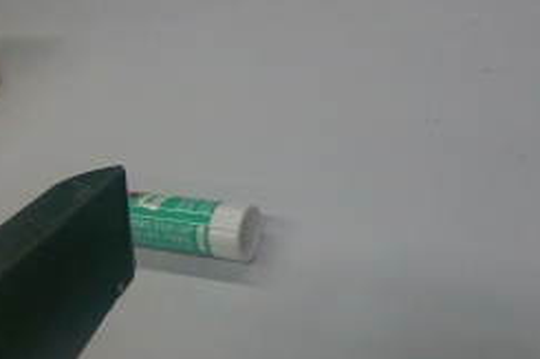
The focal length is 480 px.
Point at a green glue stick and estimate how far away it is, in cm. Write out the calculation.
Pixel: (195, 225)
Edges: (190, 254), (198, 200)
Apparent size = √((198 − 190)² + (254 − 200)²) = 55 px
True size ≈ 2.4 cm
Distance from the camera = focal length × true size / apparent size = 480 × 2.4 / 55 = 20.9 cm
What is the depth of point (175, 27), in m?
0.380
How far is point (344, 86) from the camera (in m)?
0.290
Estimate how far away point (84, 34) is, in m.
0.401
